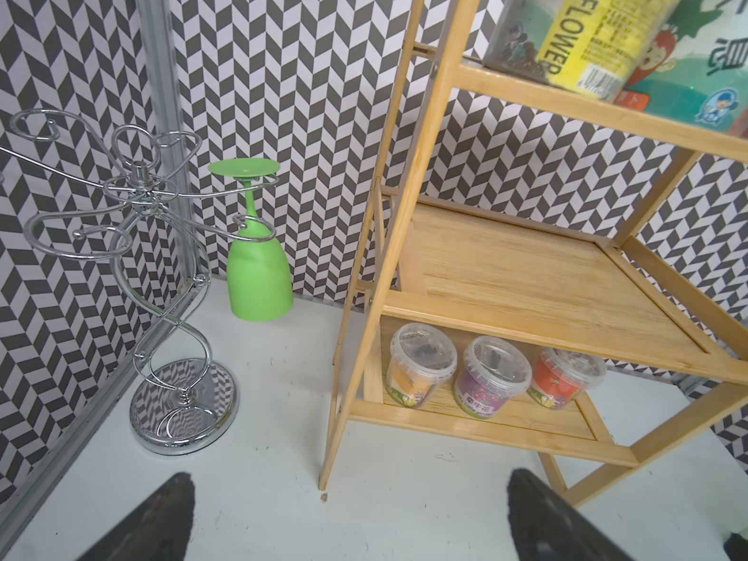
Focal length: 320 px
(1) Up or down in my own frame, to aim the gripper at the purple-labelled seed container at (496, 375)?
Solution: down
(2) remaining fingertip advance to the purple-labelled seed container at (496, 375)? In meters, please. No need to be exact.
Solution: 0.20
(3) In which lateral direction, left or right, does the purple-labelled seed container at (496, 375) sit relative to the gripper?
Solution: right
